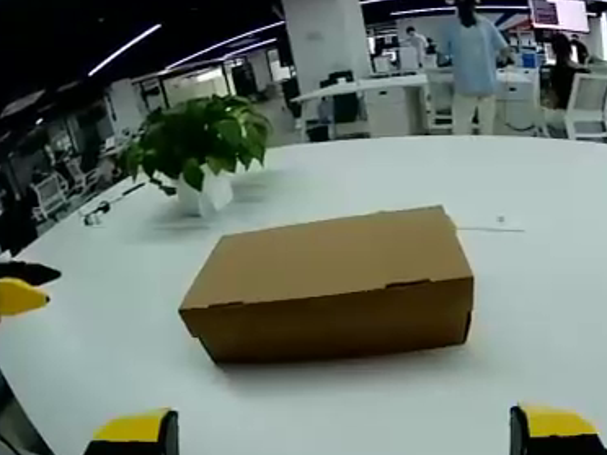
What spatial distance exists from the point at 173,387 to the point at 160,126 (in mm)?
540

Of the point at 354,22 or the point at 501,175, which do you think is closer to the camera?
the point at 501,175

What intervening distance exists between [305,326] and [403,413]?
126 mm

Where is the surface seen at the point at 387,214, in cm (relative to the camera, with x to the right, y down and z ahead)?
(10.1, -1.7, 40.8)

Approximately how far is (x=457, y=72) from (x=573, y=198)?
213.0 cm

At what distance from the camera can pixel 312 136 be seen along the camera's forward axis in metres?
4.17

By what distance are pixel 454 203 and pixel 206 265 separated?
17.61 inches

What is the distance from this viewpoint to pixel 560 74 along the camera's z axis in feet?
5.77

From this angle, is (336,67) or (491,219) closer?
(491,219)

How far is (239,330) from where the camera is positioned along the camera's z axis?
0.34 m

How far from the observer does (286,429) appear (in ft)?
0.92

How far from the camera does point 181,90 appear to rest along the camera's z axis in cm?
567.1

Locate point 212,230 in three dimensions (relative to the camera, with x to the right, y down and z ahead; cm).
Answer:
(-20.0, 0.4, 74.4)

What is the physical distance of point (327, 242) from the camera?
0.38 m

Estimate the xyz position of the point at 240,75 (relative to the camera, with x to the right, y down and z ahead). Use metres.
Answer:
(-1.159, -2.707, 5.662)

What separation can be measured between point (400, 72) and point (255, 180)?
14.136 feet

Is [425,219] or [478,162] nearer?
[425,219]

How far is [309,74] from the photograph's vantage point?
5.04 m

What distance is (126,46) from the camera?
4.64 metres

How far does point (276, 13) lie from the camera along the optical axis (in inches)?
194.74

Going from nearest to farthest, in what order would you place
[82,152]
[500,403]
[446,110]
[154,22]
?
[500,403]
[446,110]
[154,22]
[82,152]

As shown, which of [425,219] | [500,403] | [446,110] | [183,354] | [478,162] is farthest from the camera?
[446,110]

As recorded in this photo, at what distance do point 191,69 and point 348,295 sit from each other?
6.47 m
